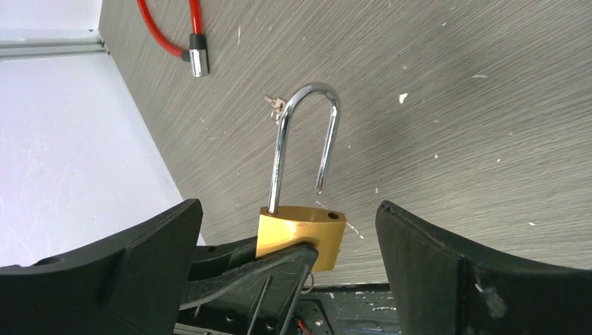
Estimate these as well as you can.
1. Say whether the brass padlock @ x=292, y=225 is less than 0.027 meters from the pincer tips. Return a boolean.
False
